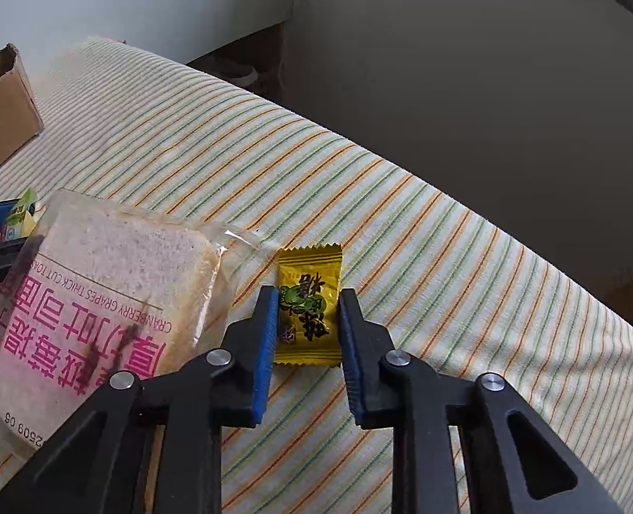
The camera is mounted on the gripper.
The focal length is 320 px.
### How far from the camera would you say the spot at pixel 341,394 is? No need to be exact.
11 centimeters

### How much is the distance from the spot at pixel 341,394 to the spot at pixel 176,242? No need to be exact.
8 centimeters

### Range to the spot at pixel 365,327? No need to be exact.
10 centimeters

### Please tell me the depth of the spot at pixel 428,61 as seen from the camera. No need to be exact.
44 centimeters

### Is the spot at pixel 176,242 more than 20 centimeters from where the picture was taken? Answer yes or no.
No

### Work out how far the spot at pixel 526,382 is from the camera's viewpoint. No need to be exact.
11 centimeters

